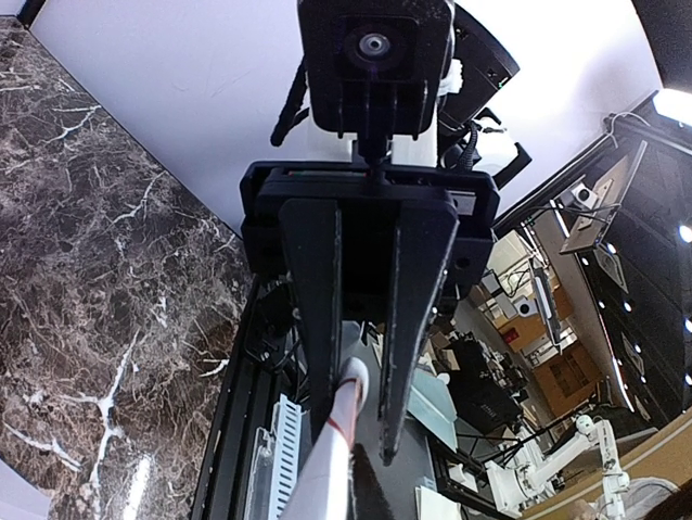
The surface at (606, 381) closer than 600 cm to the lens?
Yes

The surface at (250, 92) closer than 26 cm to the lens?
No

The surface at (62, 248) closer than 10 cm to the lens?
No

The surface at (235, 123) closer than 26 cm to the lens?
No

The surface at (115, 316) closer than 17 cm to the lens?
No

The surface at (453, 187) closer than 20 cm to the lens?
Yes

